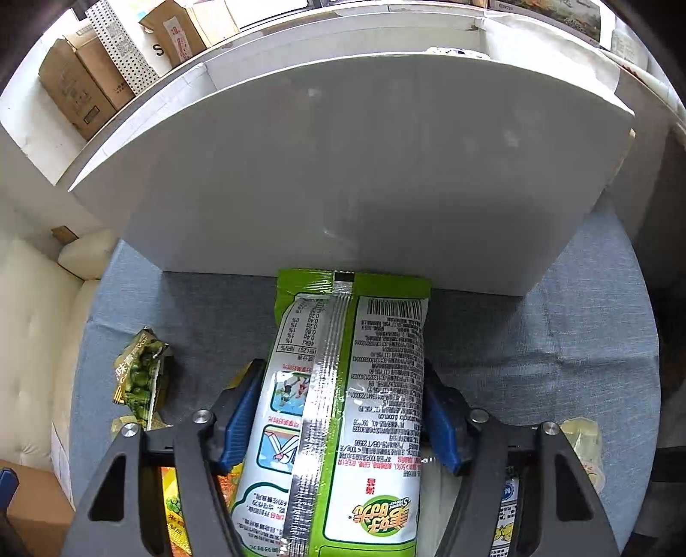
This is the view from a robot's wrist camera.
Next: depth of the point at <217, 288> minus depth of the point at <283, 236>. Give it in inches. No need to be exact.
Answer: 2 inches
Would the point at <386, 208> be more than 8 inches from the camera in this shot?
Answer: No
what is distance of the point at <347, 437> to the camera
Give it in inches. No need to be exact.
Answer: 3 inches
